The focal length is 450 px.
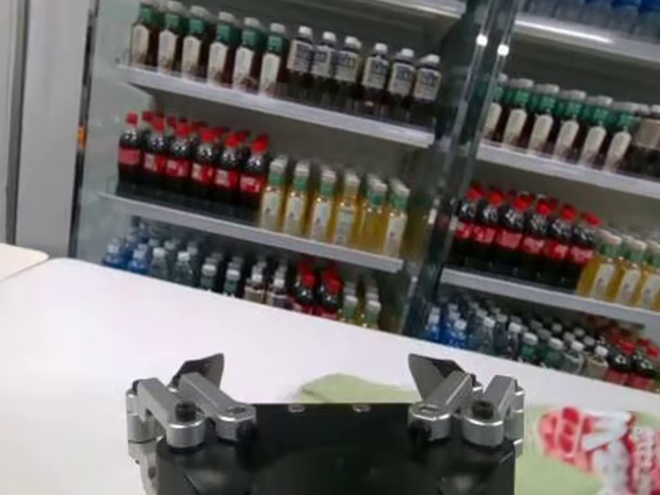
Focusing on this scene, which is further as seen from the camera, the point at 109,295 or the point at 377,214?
the point at 377,214

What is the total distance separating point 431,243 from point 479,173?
1.611ft

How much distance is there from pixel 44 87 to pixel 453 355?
6.288 feet

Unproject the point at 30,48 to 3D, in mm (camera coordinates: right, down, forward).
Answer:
(-1196, -795, 1689)

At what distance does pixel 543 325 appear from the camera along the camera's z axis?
156.6 cm

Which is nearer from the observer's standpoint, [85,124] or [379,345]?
[379,345]

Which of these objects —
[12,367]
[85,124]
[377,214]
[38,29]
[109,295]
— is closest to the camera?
[12,367]

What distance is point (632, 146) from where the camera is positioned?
1327 mm

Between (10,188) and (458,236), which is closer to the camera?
(458,236)

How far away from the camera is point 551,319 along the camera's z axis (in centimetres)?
158.6

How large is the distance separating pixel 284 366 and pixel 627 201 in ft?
5.39

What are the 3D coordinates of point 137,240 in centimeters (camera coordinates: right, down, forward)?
(-62.4, -2.2, 139.9)

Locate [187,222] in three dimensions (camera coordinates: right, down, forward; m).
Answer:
(-0.408, -0.070, 1.251)

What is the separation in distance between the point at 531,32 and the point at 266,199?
2.776ft

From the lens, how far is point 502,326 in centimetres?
140.8

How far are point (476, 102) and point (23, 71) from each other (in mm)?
1715

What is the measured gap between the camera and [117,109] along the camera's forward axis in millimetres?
1519

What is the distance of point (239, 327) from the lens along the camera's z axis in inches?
20.58

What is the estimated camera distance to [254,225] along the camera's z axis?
1287 mm

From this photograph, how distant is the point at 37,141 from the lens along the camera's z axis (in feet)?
5.85

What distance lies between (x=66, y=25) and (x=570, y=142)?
183.8 cm

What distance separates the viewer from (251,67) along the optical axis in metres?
1.22

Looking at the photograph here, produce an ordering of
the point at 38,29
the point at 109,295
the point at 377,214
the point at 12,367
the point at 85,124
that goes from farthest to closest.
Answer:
the point at 38,29 > the point at 377,214 > the point at 85,124 > the point at 109,295 > the point at 12,367
